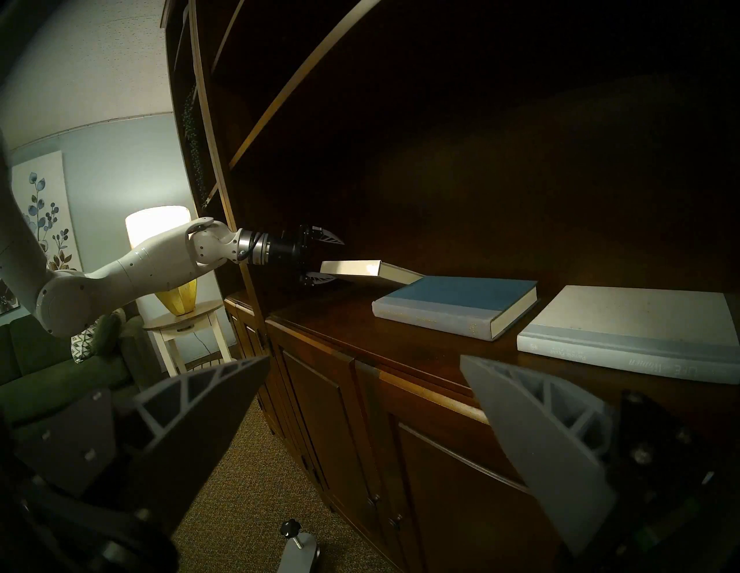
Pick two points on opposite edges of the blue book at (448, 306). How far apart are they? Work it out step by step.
Actual size: about 25.6 cm
Edges: (372, 303), (526, 311)
Apparent size = sqrt((526 - 372)^2 + (311 - 303)^2) = 154 px
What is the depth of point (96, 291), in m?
0.434
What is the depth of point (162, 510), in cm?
5.1
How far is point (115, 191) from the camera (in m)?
2.110
